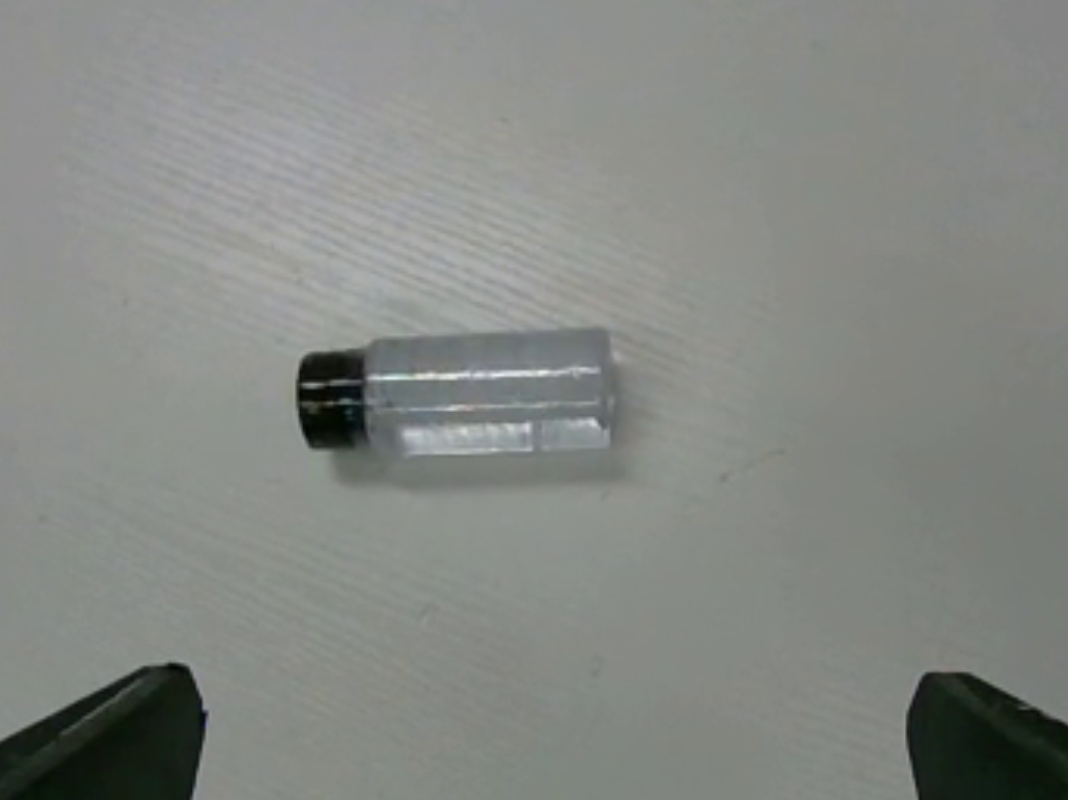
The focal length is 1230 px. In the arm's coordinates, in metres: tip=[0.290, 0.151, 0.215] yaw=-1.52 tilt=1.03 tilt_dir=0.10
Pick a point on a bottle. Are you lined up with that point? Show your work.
Bottle: at (484, 390)
Going straight down, the gripper lands at: (627, 717)
Offset right in the picture ~ -0.037 m
Offset up in the picture ~ 0.090 m
Picture right, in the arm's axes = (cos(yaw), sin(yaw)) = (cos(-1.52), sin(-1.52)) = (0.051, -0.999)
Picture up, in the arm's axes = (-sin(yaw), cos(yaw)) = (0.999, 0.051)
Move = offset right * picture right + offset up * picture up = -0.037 * (0.051, -0.999) + 0.090 * (0.999, 0.051) = (0.088, 0.042) m
Goal = tip + move = (0.290, 0.151) + (0.088, 0.042) = (0.378, 0.193) m
Distance to move = sqrt(0.088**2 + 0.042**2) = 0.098 m
Lined up (within 0.02 m)? 0.098 >= 0.02, so no
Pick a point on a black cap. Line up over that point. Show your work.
Black cap: at (331, 375)
Going straight down, the gripper lands at: (627, 717)
Offset right in the picture ~ -0.081 m
Offset up in the picture ~ 0.096 m
Picture right, in the arm's axes = (cos(yaw), sin(yaw)) = (cos(-1.52), sin(-1.52)) = (0.051, -0.999)
Picture up, in the arm's axes = (-sin(yaw), cos(yaw)) = (0.999, 0.051)
Move = offset right * picture right + offset up * picture up = -0.081 * (0.051, -0.999) + 0.096 * (0.999, 0.051) = (0.092, 0.086) m
Goal = tip + move = (0.290, 0.151) + (0.092, 0.086) = (0.382, 0.237) m
Distance to move = sqrt(0.092**2 + 0.086**2) = 0.126 m
Lined up already (within 0.02 m)? 0.126 >= 0.02, so no
